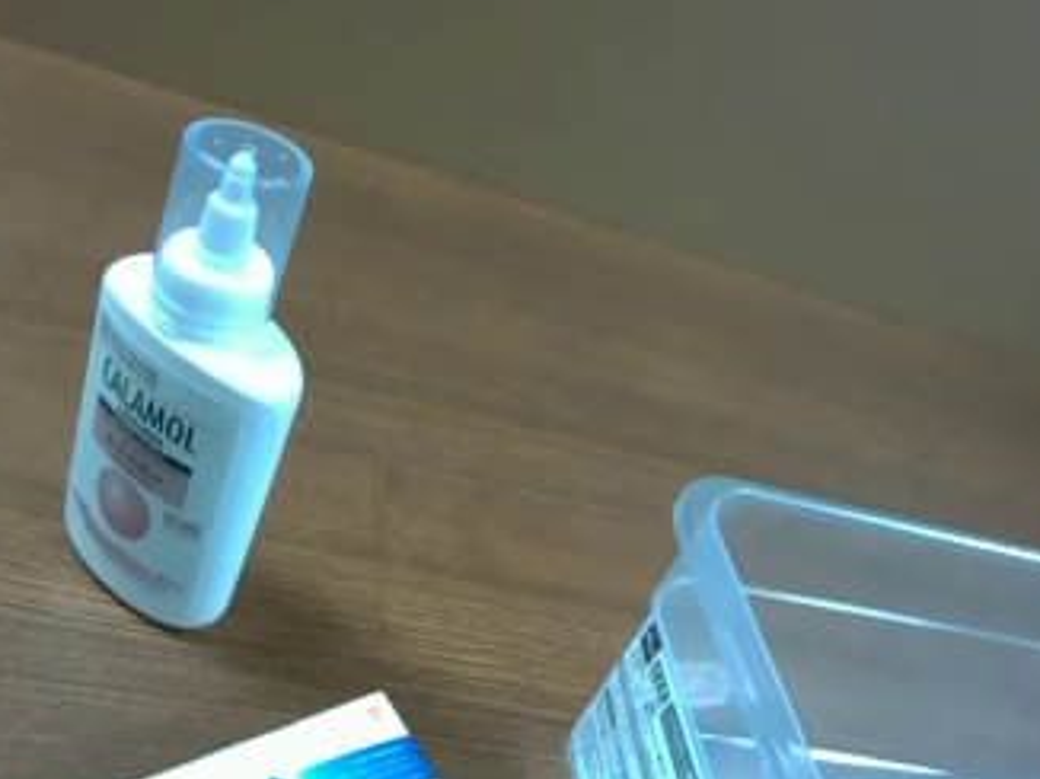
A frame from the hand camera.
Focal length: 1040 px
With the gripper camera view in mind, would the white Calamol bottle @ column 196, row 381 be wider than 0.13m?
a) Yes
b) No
b)

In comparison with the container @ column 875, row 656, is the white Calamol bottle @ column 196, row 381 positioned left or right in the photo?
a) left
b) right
a)

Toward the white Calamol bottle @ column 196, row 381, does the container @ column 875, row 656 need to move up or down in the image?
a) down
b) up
b)

